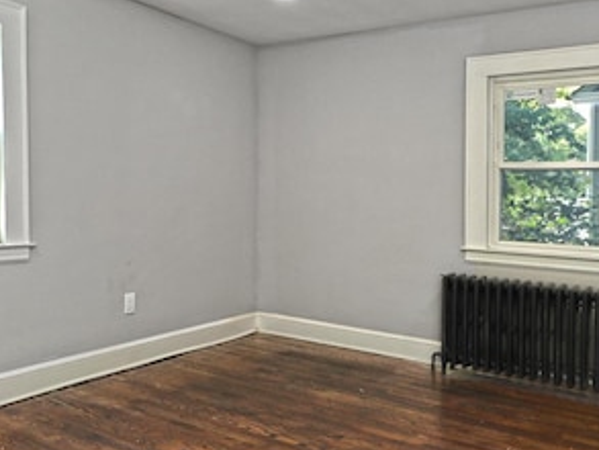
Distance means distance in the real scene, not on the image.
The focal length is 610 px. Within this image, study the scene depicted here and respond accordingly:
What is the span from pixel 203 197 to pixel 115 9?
1.56 m

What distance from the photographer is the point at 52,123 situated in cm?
365

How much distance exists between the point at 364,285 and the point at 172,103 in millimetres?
2080

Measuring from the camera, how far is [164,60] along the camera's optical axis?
450cm

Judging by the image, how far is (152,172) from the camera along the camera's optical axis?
4.42m

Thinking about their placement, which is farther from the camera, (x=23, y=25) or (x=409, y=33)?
(x=409, y=33)

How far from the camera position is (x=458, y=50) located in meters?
4.58

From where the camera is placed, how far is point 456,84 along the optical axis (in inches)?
181

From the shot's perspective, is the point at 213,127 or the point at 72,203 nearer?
the point at 72,203

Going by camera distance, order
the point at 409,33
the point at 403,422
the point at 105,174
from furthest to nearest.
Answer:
the point at 409,33 > the point at 105,174 > the point at 403,422

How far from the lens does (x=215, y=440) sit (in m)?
3.03

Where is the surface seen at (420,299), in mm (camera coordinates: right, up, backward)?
(901, -575, -4747)

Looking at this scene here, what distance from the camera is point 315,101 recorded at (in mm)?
5210

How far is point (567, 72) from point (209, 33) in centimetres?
263

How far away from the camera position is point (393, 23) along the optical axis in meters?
4.73

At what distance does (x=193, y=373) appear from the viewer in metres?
4.18

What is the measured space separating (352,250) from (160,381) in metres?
1.93

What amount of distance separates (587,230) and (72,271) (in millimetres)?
3403

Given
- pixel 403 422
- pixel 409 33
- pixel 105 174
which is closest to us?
pixel 403 422

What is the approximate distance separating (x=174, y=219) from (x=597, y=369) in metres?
3.03

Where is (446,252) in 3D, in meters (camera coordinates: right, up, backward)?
(1.07, -0.21, -4.66)

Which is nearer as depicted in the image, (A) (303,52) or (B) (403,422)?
(B) (403,422)

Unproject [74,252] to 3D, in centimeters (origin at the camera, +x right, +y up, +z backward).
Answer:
(-145, -18, -383)
